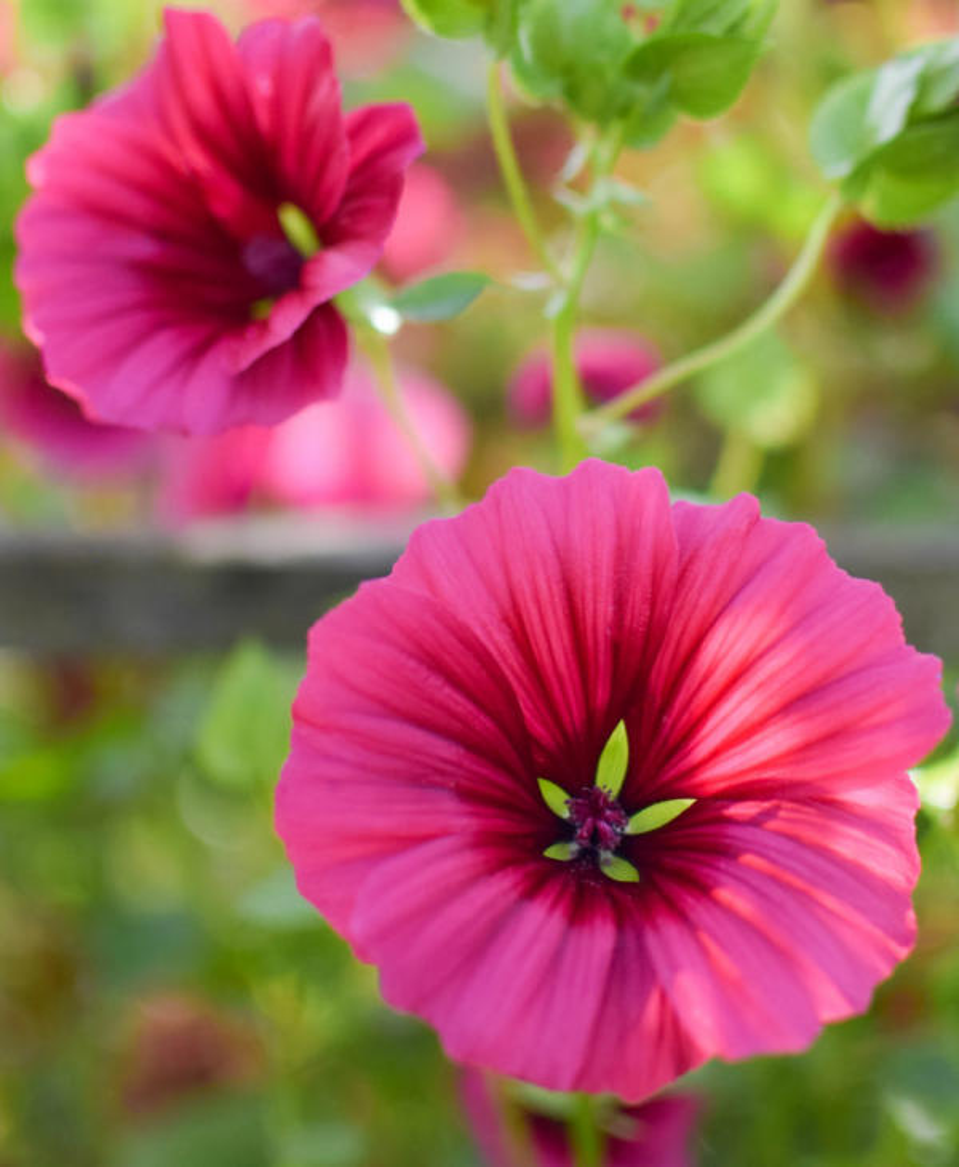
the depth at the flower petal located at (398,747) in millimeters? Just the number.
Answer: 220
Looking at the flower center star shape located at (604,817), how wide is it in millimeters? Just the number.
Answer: 21
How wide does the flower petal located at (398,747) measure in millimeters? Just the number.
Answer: 41
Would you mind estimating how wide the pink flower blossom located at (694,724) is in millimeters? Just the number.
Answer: 76
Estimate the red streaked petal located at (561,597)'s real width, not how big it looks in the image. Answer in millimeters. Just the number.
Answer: 40
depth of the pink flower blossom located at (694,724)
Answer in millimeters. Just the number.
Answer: 231
